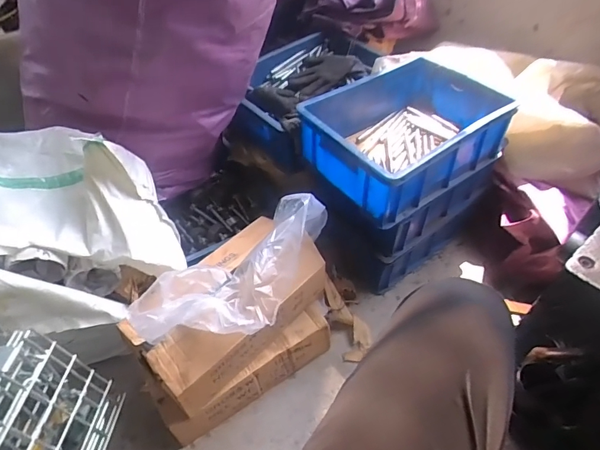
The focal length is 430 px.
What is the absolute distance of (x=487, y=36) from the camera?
52.90 inches

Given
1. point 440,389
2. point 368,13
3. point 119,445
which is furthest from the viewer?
point 368,13

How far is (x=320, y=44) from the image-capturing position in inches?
47.30

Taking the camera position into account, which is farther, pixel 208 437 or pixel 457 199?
pixel 457 199

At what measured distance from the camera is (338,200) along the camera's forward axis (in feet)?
3.297

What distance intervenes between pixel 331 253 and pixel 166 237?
1.362ft

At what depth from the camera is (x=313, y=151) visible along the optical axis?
3.075 ft

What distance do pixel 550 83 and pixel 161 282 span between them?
1.066 m

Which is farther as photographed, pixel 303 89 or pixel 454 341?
pixel 303 89

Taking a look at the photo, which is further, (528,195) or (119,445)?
(528,195)

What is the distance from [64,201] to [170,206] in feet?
1.173

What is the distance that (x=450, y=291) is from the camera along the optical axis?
503mm

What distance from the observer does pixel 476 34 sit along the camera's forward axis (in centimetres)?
136.1

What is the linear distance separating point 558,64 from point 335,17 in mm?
585

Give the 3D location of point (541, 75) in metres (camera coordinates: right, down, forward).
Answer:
(0.611, -0.378, 1.075)

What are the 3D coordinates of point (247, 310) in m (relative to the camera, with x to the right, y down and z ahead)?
(-0.088, 0.143, 0.710)

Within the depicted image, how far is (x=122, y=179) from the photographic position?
73.2cm

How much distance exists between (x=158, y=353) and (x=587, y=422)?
777 mm

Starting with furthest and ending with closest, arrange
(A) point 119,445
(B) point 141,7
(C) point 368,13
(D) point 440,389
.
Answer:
(C) point 368,13 > (A) point 119,445 > (B) point 141,7 > (D) point 440,389

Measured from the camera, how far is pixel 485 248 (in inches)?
44.09

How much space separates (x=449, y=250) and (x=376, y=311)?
280 millimetres

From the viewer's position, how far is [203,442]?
0.868m

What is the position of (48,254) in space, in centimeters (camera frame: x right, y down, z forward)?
(-42.2, 4.9, 71.3)
